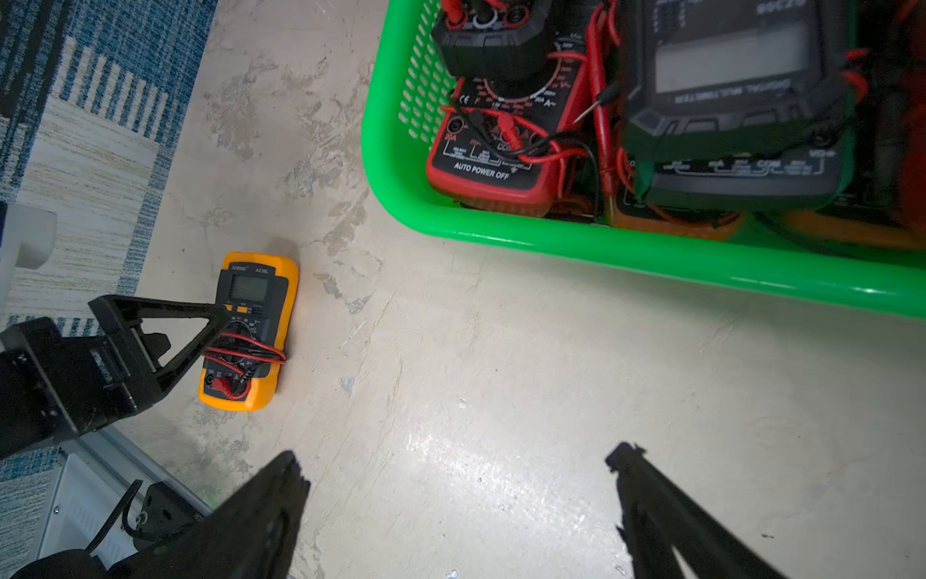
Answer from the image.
- How far ahead of the fingertips, along the approach axis, is the green basket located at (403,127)? (in inches) Round it. Write numbers in words.
- Seven inches.
- Before grasping, in my camera's picture, do I need to go up or down to point straight at the green basket?
- Up.
- Would moving the gripper 5.2 inches in its pointing direction leave it still before the yellow multimeter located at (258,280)? Answer yes or no.
- Yes.
- Sideways, where's the yellow multimeter compared to the fingertips? (in inches) Round it. Write numbers in words.
- Left eight inches.
- So is the green basket left of the fingers, or right of them?
- Left.
